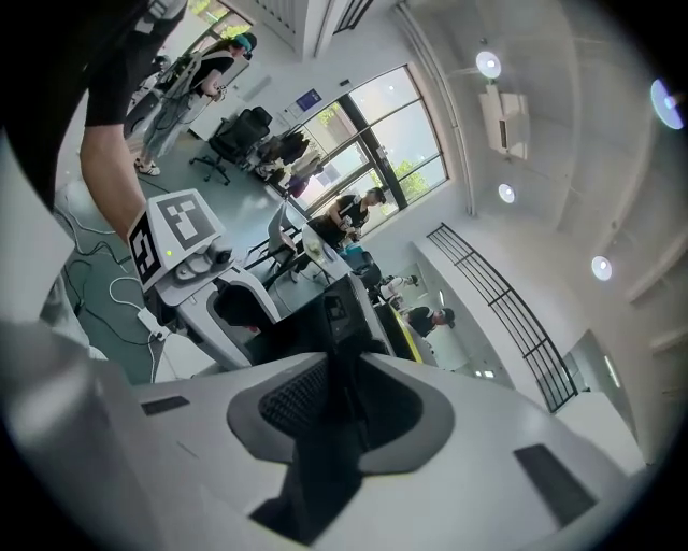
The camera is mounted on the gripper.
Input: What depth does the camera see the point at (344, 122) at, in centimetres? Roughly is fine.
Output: Approximately 299 cm
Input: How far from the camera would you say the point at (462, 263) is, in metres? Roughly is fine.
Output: Approximately 4.19 m
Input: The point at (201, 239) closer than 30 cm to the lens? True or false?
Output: True
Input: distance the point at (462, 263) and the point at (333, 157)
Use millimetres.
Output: Approximately 4643 mm
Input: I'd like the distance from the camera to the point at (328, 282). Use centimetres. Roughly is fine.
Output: Approximately 337 cm
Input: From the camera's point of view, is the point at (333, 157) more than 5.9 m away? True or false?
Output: False
